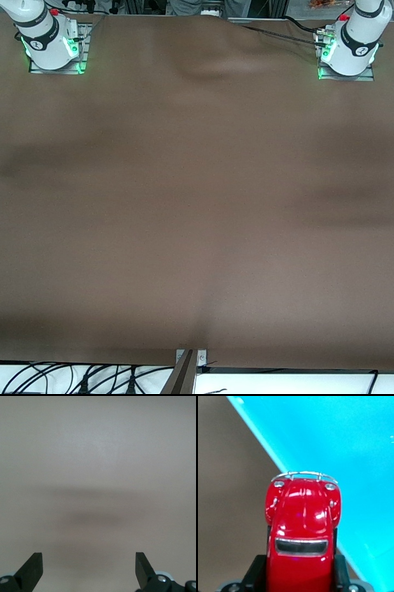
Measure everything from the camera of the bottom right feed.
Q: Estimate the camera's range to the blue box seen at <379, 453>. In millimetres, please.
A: Around 312 mm.
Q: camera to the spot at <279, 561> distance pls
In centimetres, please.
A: Around 13.1 cm.
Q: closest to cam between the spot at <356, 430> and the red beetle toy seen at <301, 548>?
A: The red beetle toy seen at <301, 548>.
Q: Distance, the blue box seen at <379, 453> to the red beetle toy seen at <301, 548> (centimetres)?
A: Around 22.7 cm.
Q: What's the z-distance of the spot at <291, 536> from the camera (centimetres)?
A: Around 13.0 cm.
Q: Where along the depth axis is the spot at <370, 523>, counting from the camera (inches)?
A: Around 13.7 in.
